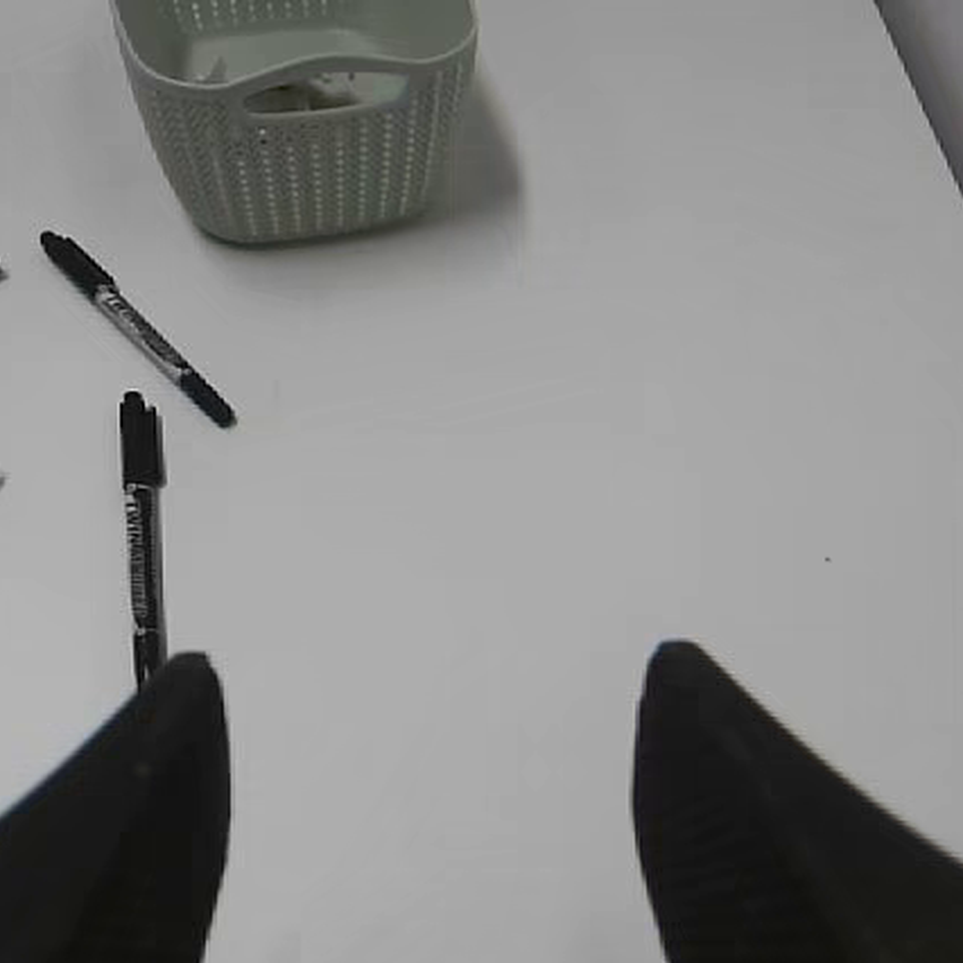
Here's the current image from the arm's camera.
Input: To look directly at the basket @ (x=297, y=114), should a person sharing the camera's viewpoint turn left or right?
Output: Left
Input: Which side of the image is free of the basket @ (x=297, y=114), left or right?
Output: Right
